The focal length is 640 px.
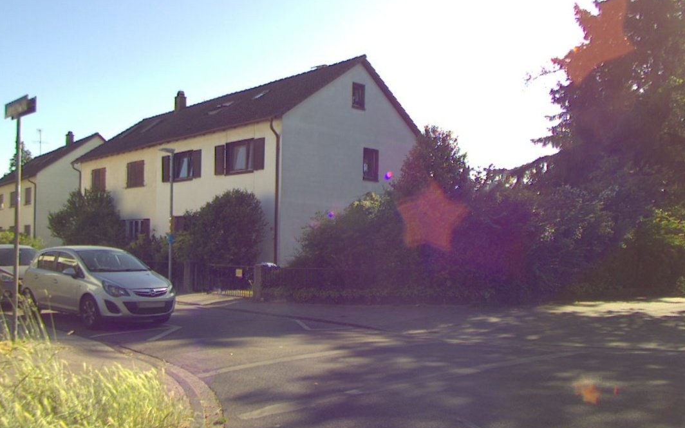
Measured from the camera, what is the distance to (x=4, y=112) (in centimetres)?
867

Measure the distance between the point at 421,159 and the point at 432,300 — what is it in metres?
3.71

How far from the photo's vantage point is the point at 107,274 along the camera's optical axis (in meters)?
11.2

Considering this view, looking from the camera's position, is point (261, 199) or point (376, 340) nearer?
point (376, 340)

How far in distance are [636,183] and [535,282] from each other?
8618 mm

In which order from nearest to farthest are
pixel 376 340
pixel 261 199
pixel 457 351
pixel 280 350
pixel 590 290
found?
pixel 280 350 < pixel 457 351 < pixel 376 340 < pixel 590 290 < pixel 261 199

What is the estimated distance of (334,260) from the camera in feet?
57.6

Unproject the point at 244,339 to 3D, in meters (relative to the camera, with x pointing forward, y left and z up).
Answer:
(9.90, 1.56, -1.91)

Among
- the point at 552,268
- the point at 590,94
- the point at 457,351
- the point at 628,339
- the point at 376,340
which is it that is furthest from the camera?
the point at 590,94

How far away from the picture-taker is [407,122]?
29.0 meters

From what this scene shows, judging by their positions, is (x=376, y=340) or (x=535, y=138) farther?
(x=535, y=138)

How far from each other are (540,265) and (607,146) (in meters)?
11.5

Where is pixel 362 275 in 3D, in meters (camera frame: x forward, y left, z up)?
(16.99, -0.49, -1.56)

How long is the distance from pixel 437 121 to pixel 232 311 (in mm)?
7764

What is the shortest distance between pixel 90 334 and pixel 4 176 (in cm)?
5242

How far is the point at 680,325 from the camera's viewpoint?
1422cm

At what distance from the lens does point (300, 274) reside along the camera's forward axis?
57.5ft

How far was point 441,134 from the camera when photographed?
18.1m

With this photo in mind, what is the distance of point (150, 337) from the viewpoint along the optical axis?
998cm

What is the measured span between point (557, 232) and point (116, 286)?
12.7m

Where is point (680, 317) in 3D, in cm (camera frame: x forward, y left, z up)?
(1540, -757, -229)

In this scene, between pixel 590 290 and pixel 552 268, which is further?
pixel 590 290

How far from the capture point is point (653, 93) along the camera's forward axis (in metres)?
32.0
